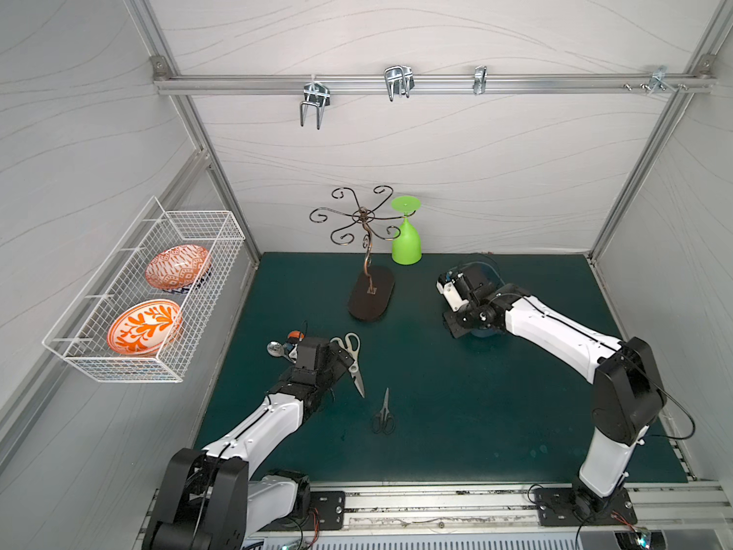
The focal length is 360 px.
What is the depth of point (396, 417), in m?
0.88
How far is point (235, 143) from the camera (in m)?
0.94
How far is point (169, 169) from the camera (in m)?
0.83
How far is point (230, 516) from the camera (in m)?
0.41
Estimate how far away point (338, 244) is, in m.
0.80
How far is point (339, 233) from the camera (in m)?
0.81
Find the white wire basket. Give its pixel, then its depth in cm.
(154, 295), 71.9 cm
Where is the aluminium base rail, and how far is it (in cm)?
(371, 509), 76.4 cm
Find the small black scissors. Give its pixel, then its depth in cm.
(382, 421), 87.2 cm
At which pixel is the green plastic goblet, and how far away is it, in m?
(405, 242), 0.945 m
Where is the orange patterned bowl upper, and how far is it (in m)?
(173, 268), 0.736 m
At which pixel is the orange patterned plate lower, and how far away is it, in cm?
(156, 323), 65.3 cm
